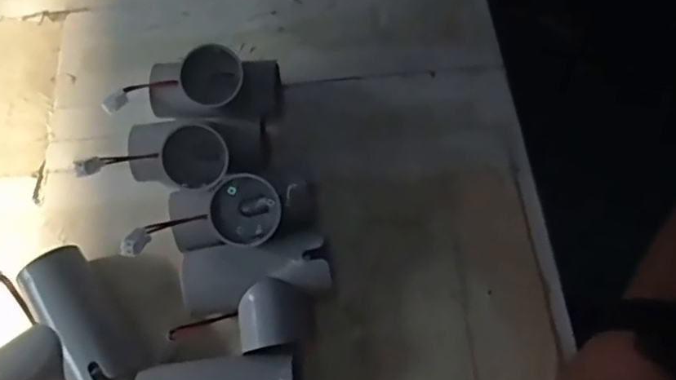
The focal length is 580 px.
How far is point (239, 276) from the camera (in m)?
0.281
